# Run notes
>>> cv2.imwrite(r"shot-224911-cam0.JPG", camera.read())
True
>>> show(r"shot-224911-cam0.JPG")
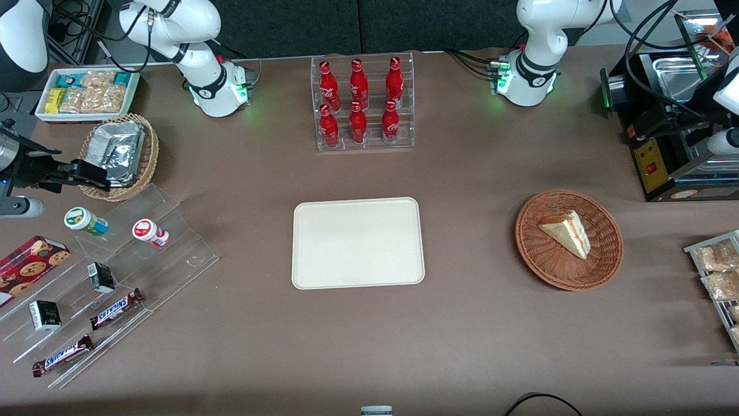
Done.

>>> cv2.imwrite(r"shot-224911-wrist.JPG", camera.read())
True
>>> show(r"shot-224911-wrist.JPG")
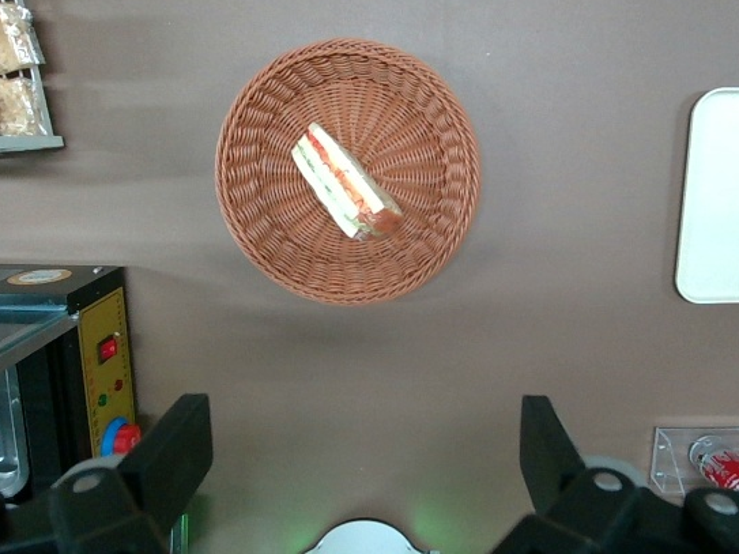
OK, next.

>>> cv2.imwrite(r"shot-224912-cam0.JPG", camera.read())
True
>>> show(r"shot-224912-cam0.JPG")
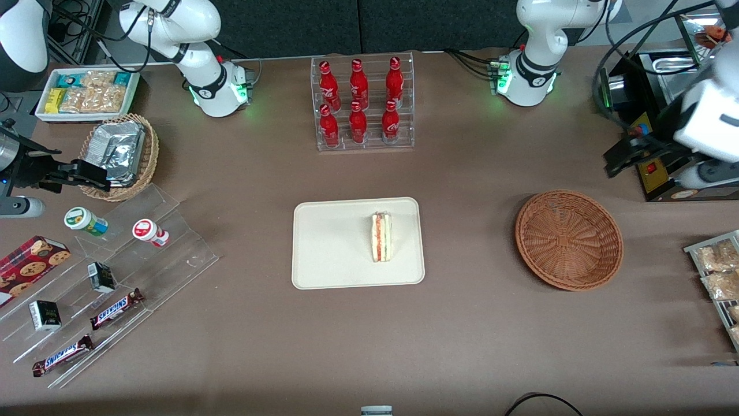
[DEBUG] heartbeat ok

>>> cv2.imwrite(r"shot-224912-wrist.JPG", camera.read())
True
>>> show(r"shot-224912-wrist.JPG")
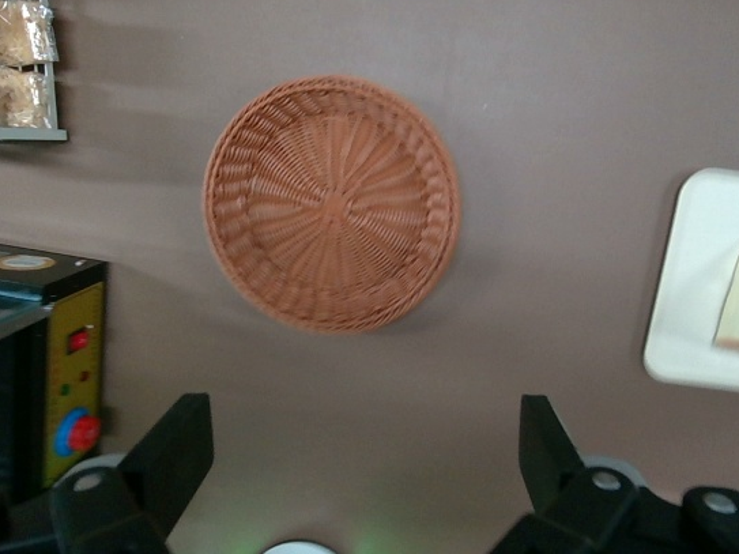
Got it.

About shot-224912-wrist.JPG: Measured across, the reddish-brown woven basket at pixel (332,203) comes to 29 cm.
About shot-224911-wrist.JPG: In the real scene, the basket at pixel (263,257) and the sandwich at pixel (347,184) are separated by 15 cm, point to point.
